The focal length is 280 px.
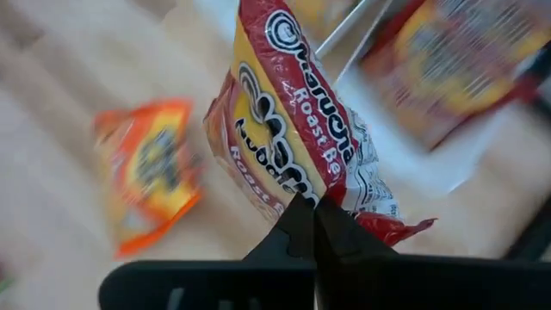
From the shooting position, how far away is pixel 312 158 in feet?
0.316

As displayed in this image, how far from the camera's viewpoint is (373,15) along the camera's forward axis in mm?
336

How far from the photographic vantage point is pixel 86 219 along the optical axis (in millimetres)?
298

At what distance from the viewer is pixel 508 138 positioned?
32.4 cm

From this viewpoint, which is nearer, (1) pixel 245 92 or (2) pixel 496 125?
(1) pixel 245 92

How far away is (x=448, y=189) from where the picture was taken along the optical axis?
12.38 inches

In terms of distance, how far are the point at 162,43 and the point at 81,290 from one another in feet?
0.936

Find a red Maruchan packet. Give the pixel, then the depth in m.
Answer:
(288, 129), 0.097 m

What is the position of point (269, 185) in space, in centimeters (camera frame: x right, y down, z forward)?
(-0.4, 1.2, 11.4)

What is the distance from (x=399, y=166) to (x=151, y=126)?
26.7 cm

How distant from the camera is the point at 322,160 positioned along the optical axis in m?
0.097

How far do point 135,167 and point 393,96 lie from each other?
26.7cm

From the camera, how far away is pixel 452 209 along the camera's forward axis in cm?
31.2

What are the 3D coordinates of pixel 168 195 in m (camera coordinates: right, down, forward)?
(-0.105, 0.036, 0.263)

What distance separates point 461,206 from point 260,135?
30.3cm

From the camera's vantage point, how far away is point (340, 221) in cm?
7.8

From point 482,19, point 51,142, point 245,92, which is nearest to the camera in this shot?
point 245,92

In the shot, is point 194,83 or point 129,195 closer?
point 129,195
